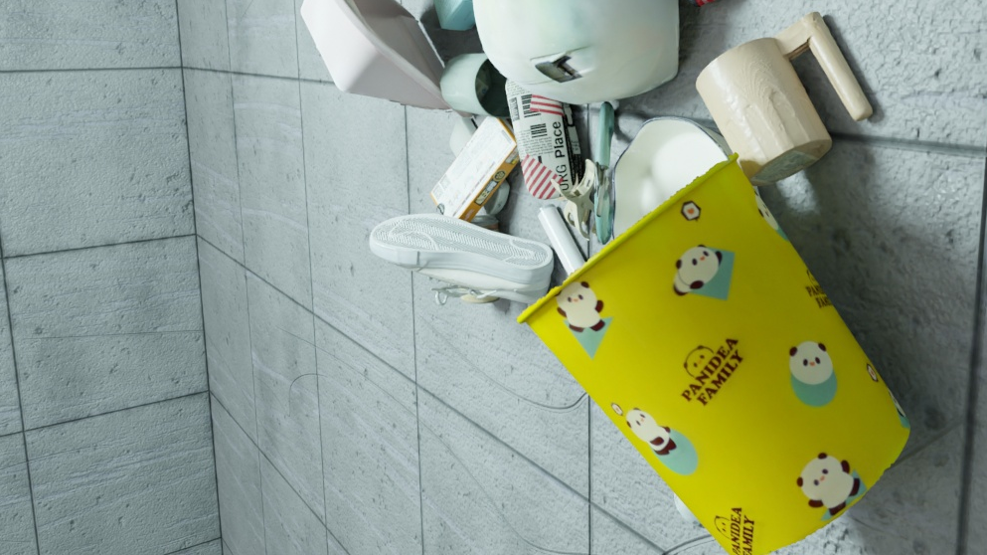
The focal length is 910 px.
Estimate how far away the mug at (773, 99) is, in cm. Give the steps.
Opposite edges: (720, 133), (848, 62)
Actual size ~ 12.6 cm
Size in the image = sqrt((848 - 720)**2 + (133 - 62)**2) = 146 px
Depth = focal length * actual size / size in the image = 910 * 12.6 / 146 = 78.5 cm
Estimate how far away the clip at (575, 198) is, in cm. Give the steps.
Opposite edges: (590, 159), (575, 234)
Actual size ~ 8.9 cm
Size in the image = sqrt((590 - 575)**2 + (234 - 159)**2) = 76 px
Depth = focal length * actual size / size in the image = 910 * 8.9 / 76 = 106.6 cm
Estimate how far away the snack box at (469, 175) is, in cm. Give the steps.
Opposite edges: (507, 125), (441, 214)
Actual size ~ 14.9 cm
Size in the image = sqrt((507 - 441)**2 + (214 - 125)**2) = 111 px
Depth = focal length * actual size / size in the image = 910 * 14.9 / 111 = 122.2 cm
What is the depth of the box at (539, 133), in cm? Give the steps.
Opposite edges: (512, 82), (539, 199)
Actual size ~ 14.3 cm
Size in the image = sqrt((539 - 512)**2 + (199 - 82)**2) = 120 px
Depth = focal length * actual size / size in the image = 910 * 14.3 / 120 = 108.4 cm
